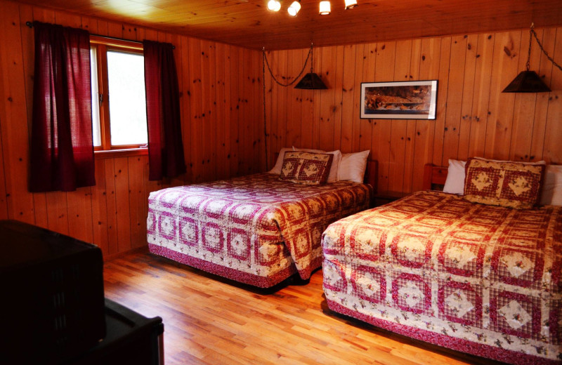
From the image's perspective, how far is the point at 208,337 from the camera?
2.52 metres

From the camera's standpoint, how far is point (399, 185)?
4363mm

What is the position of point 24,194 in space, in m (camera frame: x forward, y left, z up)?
(3.17, 1.96, -0.09)

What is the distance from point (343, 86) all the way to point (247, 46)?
1.24 metres

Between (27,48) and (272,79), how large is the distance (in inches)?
108

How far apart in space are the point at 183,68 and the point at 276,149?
1.57 meters

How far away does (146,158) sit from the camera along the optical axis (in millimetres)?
4016

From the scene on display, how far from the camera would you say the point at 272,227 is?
3.01 metres

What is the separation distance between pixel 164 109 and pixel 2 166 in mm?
1447

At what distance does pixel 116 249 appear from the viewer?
12.7ft

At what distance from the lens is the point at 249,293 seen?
319 centimetres

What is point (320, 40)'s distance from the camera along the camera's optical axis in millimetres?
4328

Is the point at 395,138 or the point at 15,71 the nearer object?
the point at 15,71

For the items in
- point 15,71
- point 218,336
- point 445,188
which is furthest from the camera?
point 445,188

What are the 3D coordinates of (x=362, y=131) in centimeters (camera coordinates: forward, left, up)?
(454, -90, 56)

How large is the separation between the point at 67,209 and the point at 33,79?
105cm

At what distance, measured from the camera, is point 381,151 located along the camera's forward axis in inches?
175

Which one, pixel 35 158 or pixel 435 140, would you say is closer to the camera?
pixel 35 158

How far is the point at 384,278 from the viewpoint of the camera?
2520mm

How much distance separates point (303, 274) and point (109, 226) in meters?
1.85

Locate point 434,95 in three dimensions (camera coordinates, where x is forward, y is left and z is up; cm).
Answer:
(406, -150, 86)

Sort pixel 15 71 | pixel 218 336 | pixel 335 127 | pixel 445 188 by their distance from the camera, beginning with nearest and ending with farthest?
pixel 218 336, pixel 15 71, pixel 445 188, pixel 335 127

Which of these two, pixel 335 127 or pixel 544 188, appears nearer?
pixel 544 188
